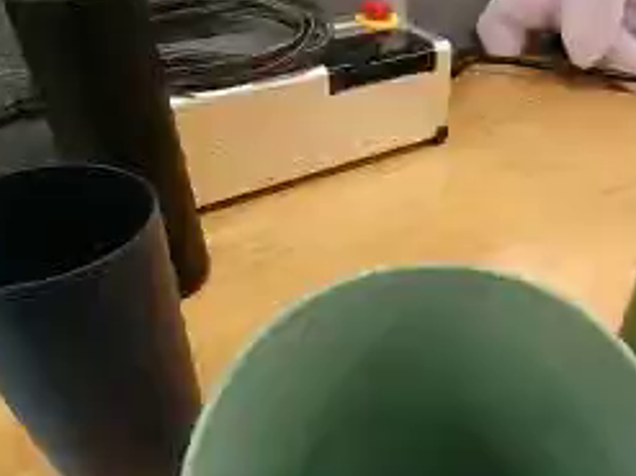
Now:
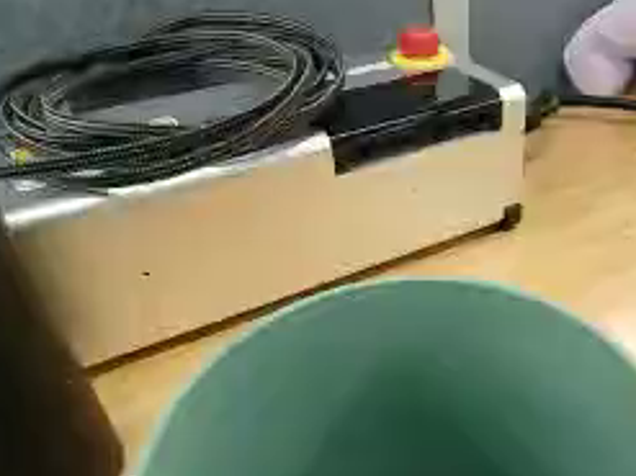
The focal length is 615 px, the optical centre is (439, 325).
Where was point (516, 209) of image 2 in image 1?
[444, 130]
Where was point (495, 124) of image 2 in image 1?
[430, 68]
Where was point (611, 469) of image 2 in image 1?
moved
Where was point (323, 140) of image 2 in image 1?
[322, 71]
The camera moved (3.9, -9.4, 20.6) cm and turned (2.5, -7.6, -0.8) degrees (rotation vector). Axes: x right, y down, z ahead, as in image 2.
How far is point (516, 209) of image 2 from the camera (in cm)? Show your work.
Same point in image 1: (444, 130)
Lens distortion: small
Corrected for the turn = (444, 130) rotated by (-2.5, 7.6, 0.8) degrees = (528, 158)
Shift in y = 158 − 209 = -51 px
Pixels from centre = 158 − 325 = -167 px
Depth = (focal length × move down − pixels from centre × move ahead) ÷ shift = (615 × (-9.4) − (-167) × 20.6) ÷ (-51) = (-5781 − (-3440.2)) ÷ (-51) = -2340.8 ÷ (-51) = 45.9 cm
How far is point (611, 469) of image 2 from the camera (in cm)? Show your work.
Same point in image 1: it moved, so can't triangulate
Depth ≈ 12.9 cm
